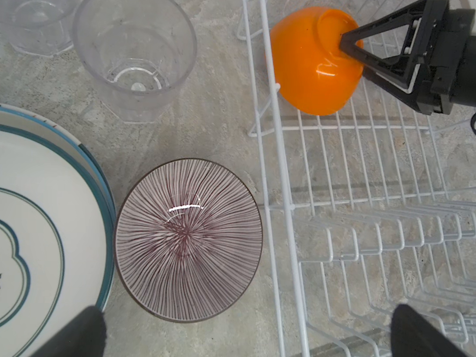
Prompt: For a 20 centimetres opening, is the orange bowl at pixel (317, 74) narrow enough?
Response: Yes.

